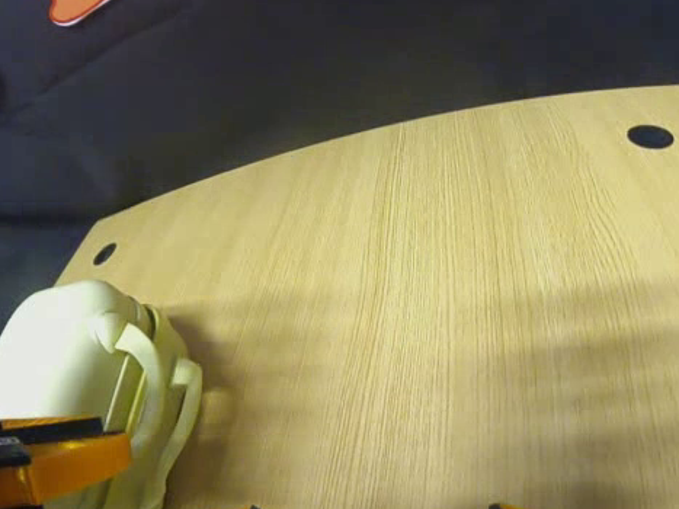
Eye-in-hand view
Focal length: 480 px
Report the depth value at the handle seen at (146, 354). Its depth is about 347 mm.
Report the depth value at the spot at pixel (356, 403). Its depth is about 360 mm.
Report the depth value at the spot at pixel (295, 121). Its depth is about 664 mm.
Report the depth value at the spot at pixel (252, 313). Its depth is about 494 mm.
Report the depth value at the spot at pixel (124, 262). Its depth is about 722 mm.
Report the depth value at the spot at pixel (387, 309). Its depth is about 422 mm.
